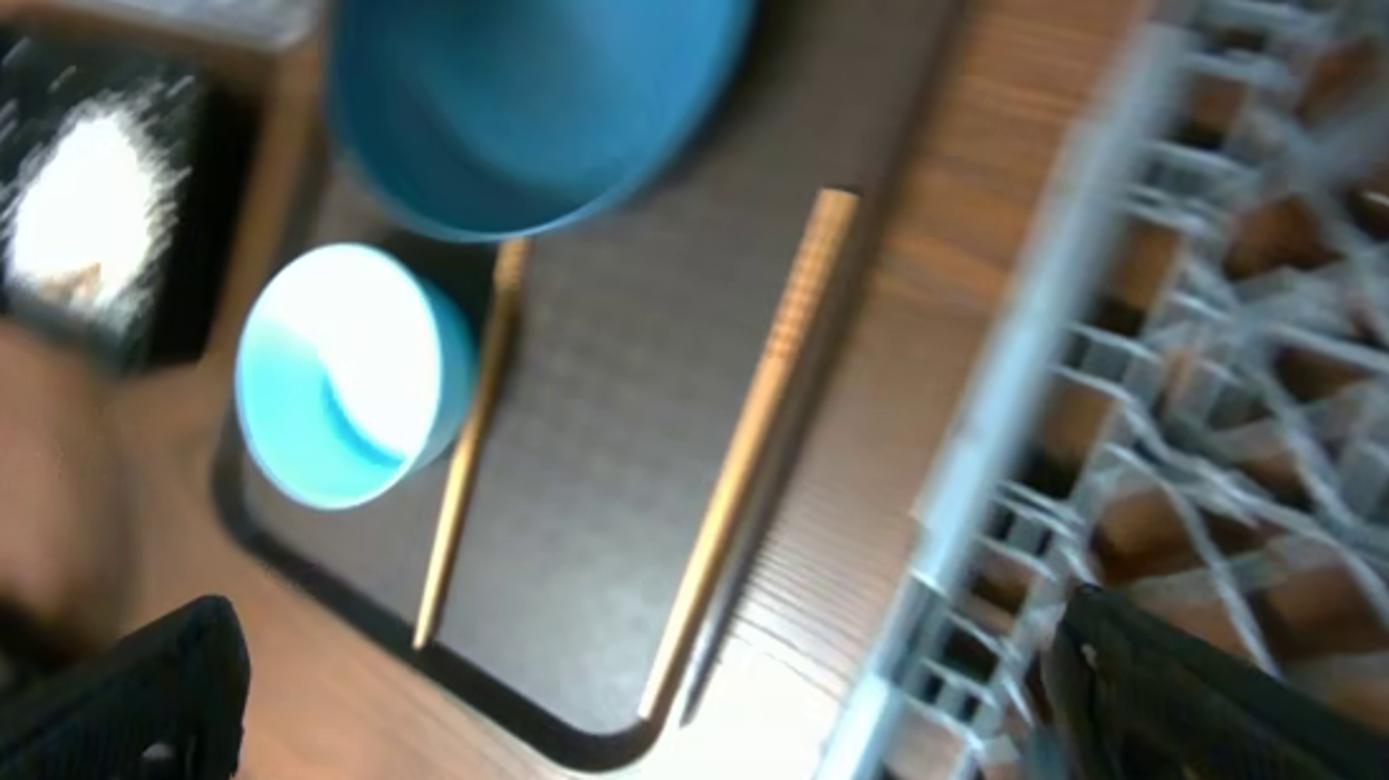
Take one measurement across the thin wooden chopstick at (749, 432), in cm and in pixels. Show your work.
Physical size ≈ 23.9 cm
Edge pixels: (642, 718), (840, 193)
Apparent size = √((840 − 642)² + (718 − 193)²) = 561 px
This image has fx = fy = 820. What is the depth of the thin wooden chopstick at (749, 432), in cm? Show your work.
Distance = focal length × physical size / apparent size = 820 × 23.9 / 561 = 34.9 cm
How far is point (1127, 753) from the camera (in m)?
0.075
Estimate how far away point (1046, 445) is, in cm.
29.9
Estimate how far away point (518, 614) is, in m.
0.388
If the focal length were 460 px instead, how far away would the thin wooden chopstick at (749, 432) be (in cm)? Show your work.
Distance = focal length × physical size / apparent size = 460 × 23.9 / 561 = 19.6 cm
